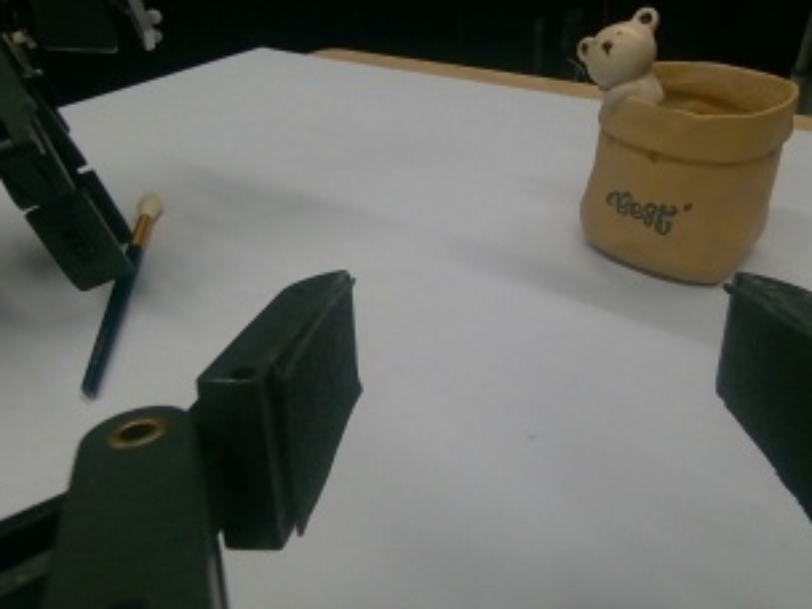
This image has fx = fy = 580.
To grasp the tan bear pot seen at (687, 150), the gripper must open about 7.3 centimetres.
